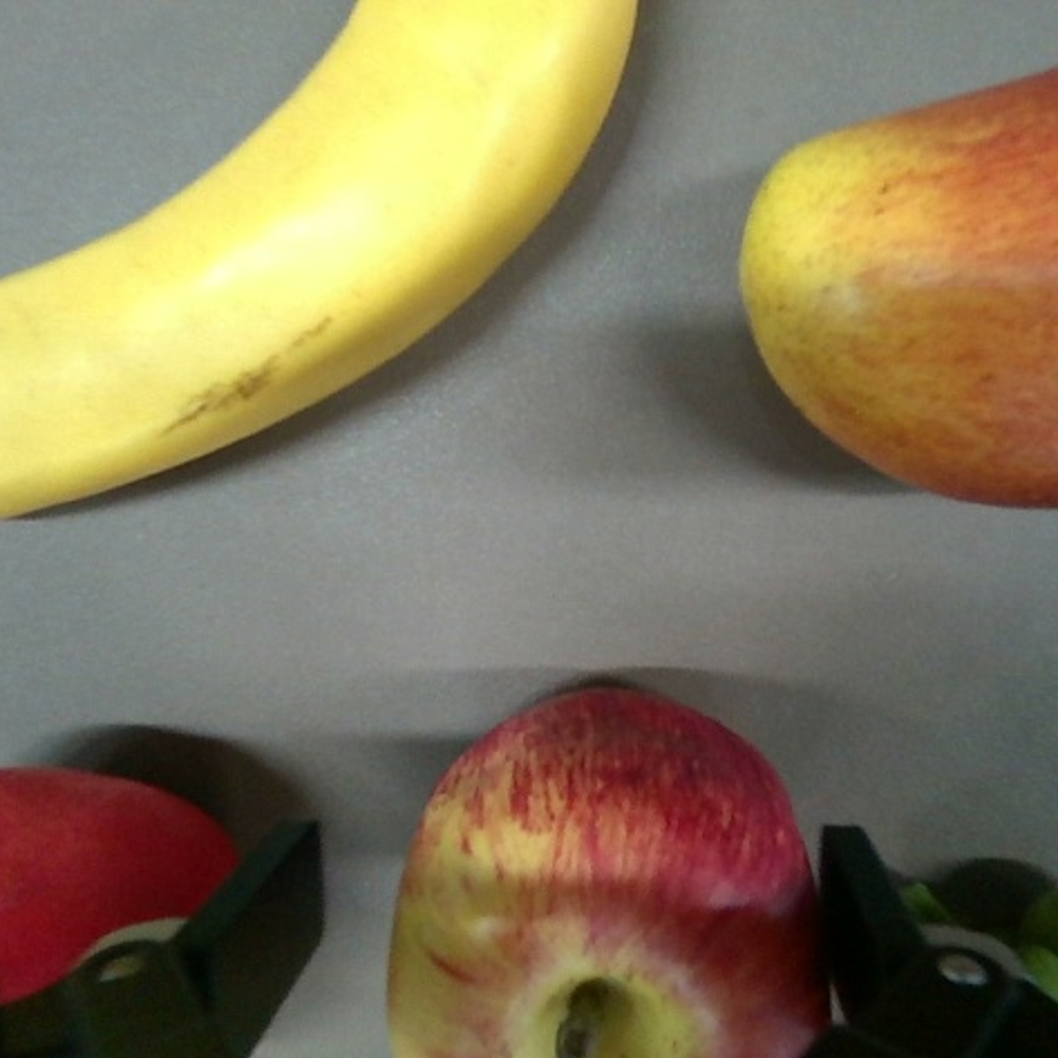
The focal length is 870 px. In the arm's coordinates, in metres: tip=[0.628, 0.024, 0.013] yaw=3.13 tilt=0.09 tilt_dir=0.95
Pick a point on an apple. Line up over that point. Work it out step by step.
Apple: at (609, 911)
Spot straight below the gripper: (570, 874)
Offset right in the image ~ 0.011 m
Offset up in the image ~ 0.022 m (measured in the arm's xy plane; from this camera angle, the point appears below the landing spot)
Image right, in the arm's axes = (cos(yaw), sin(yaw)) = (cos(3.13), sin(3.13)) = (-1.000, 0.012)
Image up, in the arm's axes = (-sin(yaw), cos(yaw)) = (-0.012, -1.000)
Move = offset right * image right + offset up * image up = 0.011 * (-1.000, 0.012) + 0.022 * (-0.012, -1.000) = (-0.011, -0.022) m
Target = tip + move = (0.628, 0.024) + (-0.011, -0.022) = (0.617, 0.002) m
Distance to move = sqrt((-0.011)**2 + (-0.022)**2) = 0.025 m
Lined up before moving (within 0.02 m)? 0.025 >= 0.02, so no
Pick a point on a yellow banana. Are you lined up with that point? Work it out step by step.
Yellow banana: at (92, 370)
Spot straight below the gripper: (570, 874)
Offset right in the image ~ -0.068 m
Offset up in the image ~ 0.094 m
Image right, in the arm's axes = (cos(yaw), sin(yaw)) = (cos(3.13), sin(3.13)) = (-1.000, 0.012)
Image up, in the arm's axes = (-sin(yaw), cos(yaw)) = (-0.012, -1.000)
Move = offset right * image right + offset up * image up = -0.068 * (-1.000, 0.012) + 0.094 * (-0.012, -1.000) = (0.067, -0.095) m
Target = tip + move = (0.628, 0.024) + (0.067, -0.095) = (0.695, -0.071) m
Distance to move = sqrt(0.067**2 + (-0.095)**2) = 0.116 m
Lined up (within 0.02 m)? 0.116 >= 0.02, so no
